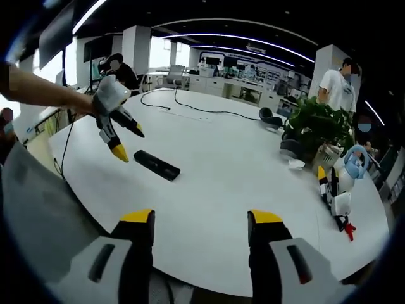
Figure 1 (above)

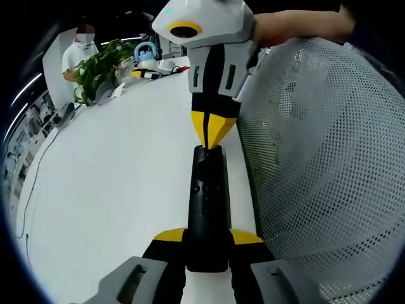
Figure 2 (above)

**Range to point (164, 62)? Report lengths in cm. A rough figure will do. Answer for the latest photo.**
Approximately 43 centimetres

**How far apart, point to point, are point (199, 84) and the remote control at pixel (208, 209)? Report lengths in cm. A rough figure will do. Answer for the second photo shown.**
Approximately 13 centimetres

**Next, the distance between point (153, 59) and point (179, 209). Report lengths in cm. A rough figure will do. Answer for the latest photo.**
Approximately 73 centimetres

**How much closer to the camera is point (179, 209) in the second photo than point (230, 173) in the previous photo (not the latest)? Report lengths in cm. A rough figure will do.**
22 centimetres

